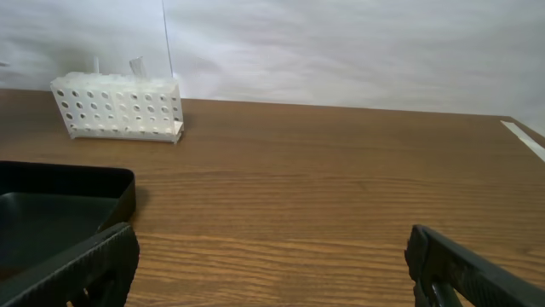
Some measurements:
The rack: how wide? Answer in cm. -> That'd be about 10.2 cm.
The rack — real length? Answer in cm. -> About 18.9 cm.
